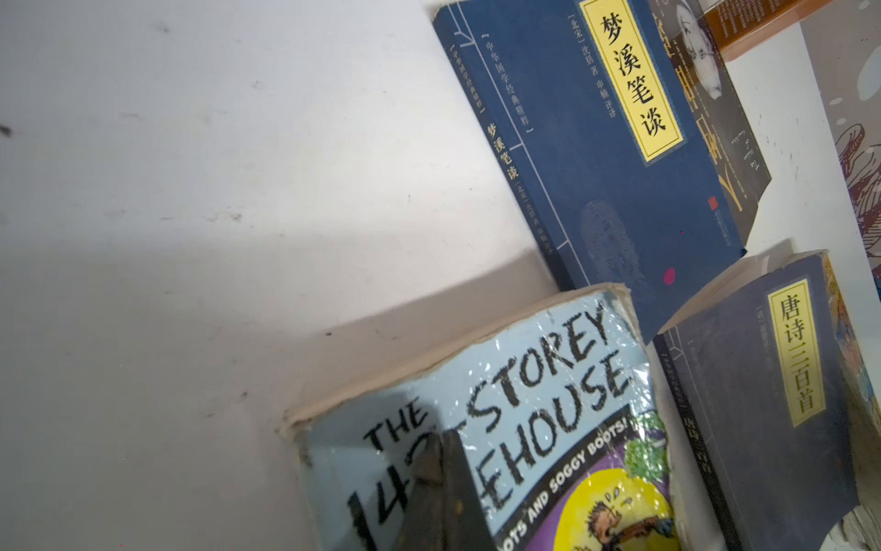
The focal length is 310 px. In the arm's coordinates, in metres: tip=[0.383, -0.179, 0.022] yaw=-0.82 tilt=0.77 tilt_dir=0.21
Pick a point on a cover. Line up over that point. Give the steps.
Cover: at (546, 398)
Going straight down, the gripper lands at: (414, 427)
Error right in the picture ~ 0.039 m
Error up in the picture ~ 0.011 m
Picture right, in the arm's axes = (cos(yaw), sin(yaw)) = (cos(-0.82), sin(-0.82)) = (0.682, -0.731)
Picture up, in the arm's axes = (-sin(yaw), cos(yaw)) = (0.731, 0.682)
Move = error right * picture right + error up * picture up = 0.039 * (0.682, -0.731) + 0.011 * (0.731, 0.682) = (0.035, -0.021) m
Target = tip + move = (0.383, -0.179) + (0.035, -0.021) = (0.418, -0.200) m
Length of the move = sqrt(0.035**2 + (-0.021)**2) = 0.041 m
Already lined up (within 0.02 m)? 0.041 >= 0.02, so no
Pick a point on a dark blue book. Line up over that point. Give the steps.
Dark blue book: at (750, 358)
Going straight down, the gripper lands at: (414, 427)
Error right in the picture ~ 0.232 m
Error up in the picture ~ 0.014 m
Picture right, in the arm's axes = (cos(yaw), sin(yaw)) = (cos(-0.82), sin(-0.82)) = (0.682, -0.731)
Picture up, in the arm's axes = (-sin(yaw), cos(yaw)) = (0.731, 0.682)
Move = error right * picture right + error up * picture up = 0.232 * (0.682, -0.731) + 0.014 * (0.731, 0.682) = (0.168, -0.160) m
Target = tip + move = (0.383, -0.179) + (0.168, -0.160) = (0.551, -0.339) m
Length of the move = sqrt(0.168**2 + (-0.160)**2) = 0.232 m
Already lined up (within 0.02 m)? 0.232 >= 0.02, so no
